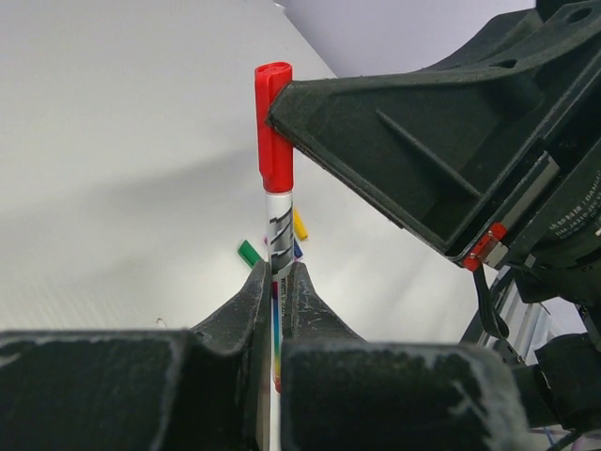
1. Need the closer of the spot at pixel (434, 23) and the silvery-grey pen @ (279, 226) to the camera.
the silvery-grey pen @ (279, 226)
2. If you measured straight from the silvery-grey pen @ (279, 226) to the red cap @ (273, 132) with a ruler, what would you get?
3 centimeters
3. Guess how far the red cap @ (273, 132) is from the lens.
12 centimeters
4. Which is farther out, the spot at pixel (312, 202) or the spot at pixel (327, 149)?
the spot at pixel (312, 202)
